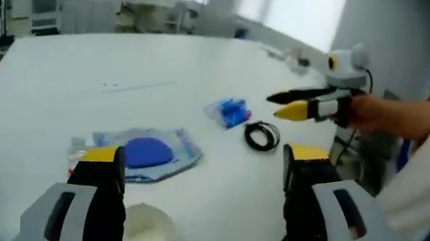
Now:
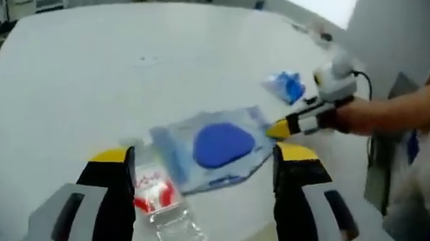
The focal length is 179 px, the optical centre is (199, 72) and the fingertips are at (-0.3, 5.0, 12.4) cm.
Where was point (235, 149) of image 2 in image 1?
[154, 158]
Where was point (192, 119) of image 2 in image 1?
[125, 132]
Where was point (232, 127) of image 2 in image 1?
[156, 141]
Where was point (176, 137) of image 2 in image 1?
[109, 142]
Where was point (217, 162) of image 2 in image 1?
[135, 164]
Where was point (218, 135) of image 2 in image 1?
[141, 146]
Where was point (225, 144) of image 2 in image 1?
[146, 153]
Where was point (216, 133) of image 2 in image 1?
[140, 145]
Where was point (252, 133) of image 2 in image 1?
[173, 148]
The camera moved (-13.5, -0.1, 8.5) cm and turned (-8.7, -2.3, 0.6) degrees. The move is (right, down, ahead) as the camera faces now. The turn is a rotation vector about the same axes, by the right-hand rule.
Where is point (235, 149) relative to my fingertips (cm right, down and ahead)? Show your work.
Same point in image 1: (154, 158)
Lens distortion: too large to triangulate
Estimated depth: about 26.4 cm
Right of the camera: about 5.6 cm
Down from the camera: about 12.5 cm
From the fingertips = (right, down, depth) - fingertips = (5.6, 12.5, 26.4) - (-0.3, 5.0, 12.4) = (5.9, 7.5, 14.0) cm
Between the fingers? no
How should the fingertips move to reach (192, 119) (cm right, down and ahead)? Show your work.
Same point in image 1: (125, 132)
Lens distortion: too large to triangulate
Estimated depth: about 30.0 cm
Right of the camera: about -1.3 cm
Down from the camera: about 8.2 cm
From the fingertips = (right, down, depth) - fingertips = (-1.3, 8.2, 30.0) - (-0.3, 5.0, 12.4) = (-1.0, 3.2, 17.6) cm
Between the fingers? no
